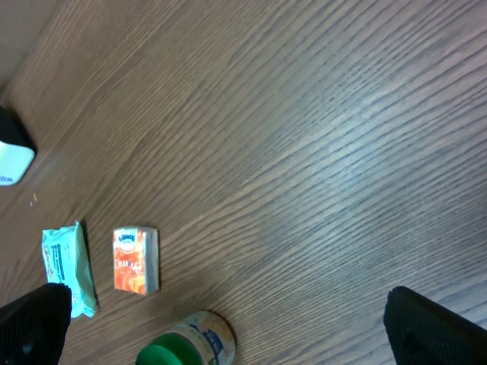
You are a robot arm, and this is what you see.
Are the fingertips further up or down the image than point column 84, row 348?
In the image, the fingertips appear further up.

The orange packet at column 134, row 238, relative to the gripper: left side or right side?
Going by the photo, left.

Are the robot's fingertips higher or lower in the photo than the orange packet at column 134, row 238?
In the photo, the robot's fingertips appear lower than the orange packet at column 134, row 238.

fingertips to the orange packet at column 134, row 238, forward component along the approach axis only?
Roughly 247mm.

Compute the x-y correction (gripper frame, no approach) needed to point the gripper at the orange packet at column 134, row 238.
Move 112mm to the left and 148mm down.

